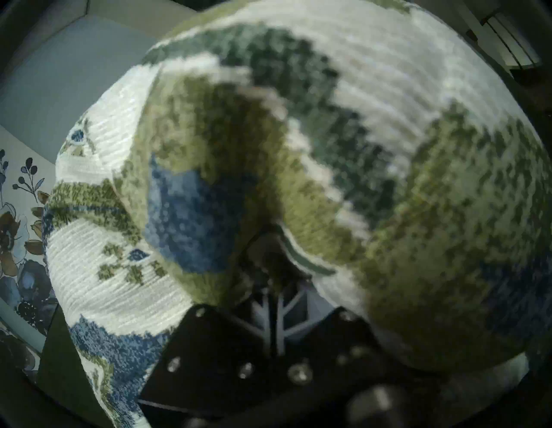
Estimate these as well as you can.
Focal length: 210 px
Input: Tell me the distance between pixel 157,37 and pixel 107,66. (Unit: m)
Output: About 0.48m
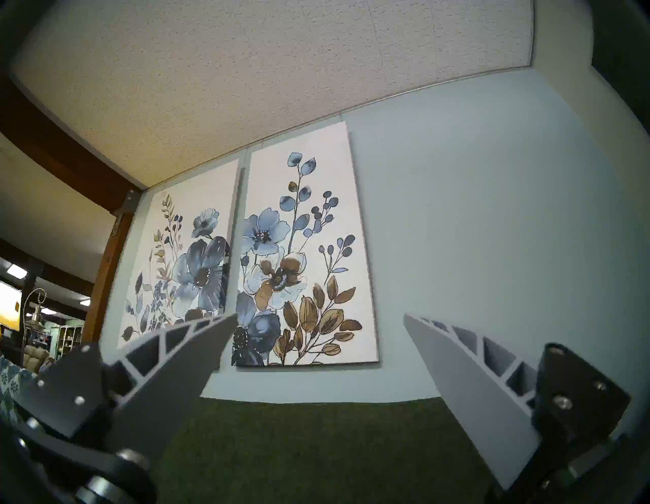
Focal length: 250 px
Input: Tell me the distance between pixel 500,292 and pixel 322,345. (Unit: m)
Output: About 0.66m
